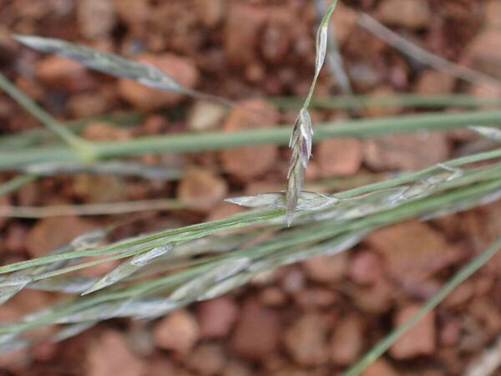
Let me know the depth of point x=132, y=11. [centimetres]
10.1 cm

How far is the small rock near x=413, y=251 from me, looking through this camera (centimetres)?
9.8 cm

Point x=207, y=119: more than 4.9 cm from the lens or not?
Yes

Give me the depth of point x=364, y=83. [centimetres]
10.3 cm

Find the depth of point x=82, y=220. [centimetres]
9.7 cm

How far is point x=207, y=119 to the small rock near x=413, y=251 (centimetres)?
2.6 cm

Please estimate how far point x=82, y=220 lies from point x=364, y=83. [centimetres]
3.4 cm

